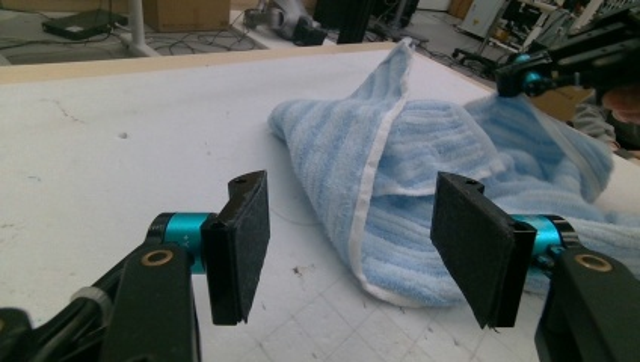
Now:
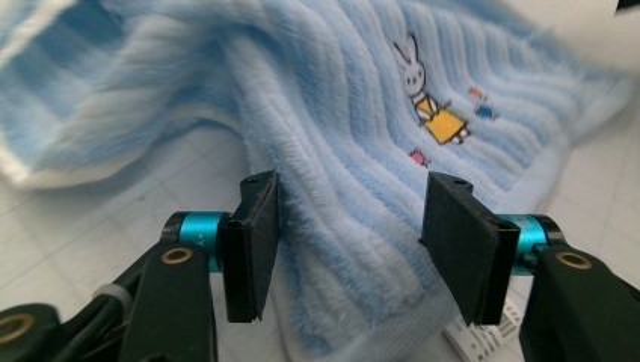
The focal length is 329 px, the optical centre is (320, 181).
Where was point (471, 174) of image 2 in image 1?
hidden
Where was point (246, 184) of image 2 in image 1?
on the gripper
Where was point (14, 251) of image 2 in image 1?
[330, 323]
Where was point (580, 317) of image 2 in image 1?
on the gripper
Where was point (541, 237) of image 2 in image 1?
on the gripper
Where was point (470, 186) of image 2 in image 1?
on the gripper
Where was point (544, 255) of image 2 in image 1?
on the gripper
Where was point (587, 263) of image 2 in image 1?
on the gripper
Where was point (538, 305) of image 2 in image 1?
on the gripper
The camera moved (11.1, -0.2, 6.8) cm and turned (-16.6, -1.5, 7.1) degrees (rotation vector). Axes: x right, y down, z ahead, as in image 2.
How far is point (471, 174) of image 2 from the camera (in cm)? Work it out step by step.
Same point in image 1: hidden, so can't triangulate
Estimated depth ≈ 13.4 cm
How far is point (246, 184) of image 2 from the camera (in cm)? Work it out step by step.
Same point in image 1: it moves with the camera, so can't triangulate
Estimated depth ≈ 9.0 cm
